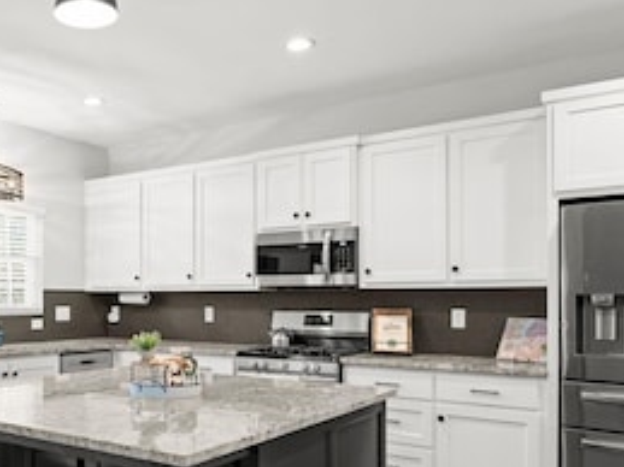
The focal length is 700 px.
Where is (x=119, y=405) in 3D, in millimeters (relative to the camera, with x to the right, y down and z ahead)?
(-702, 631, 2443)

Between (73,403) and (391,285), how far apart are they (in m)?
2.85

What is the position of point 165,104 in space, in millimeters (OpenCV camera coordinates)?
(-1135, -971, 5325)

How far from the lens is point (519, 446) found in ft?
13.7

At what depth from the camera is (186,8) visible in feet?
11.9

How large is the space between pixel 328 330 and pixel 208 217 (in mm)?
1285

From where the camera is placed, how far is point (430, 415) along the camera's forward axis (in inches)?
173

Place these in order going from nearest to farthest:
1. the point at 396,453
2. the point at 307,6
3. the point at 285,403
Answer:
1. the point at 285,403
2. the point at 307,6
3. the point at 396,453

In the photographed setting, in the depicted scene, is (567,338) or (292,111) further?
(292,111)

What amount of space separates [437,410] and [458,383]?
0.67 ft

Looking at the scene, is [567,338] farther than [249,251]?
No

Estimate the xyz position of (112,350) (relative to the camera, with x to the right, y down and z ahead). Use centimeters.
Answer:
(-169, 99, 569)

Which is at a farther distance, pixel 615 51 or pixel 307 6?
pixel 615 51

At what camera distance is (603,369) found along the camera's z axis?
3980mm

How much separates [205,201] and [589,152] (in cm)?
265

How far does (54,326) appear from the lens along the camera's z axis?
18.8ft

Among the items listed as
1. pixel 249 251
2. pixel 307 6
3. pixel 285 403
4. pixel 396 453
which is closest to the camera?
pixel 285 403

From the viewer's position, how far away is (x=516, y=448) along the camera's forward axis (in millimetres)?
4180

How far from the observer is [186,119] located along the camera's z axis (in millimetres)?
5806

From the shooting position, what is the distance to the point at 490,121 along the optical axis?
15.3ft

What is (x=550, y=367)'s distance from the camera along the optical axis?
411 centimetres

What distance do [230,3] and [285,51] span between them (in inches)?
31.5

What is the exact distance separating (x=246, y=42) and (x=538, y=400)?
2568mm
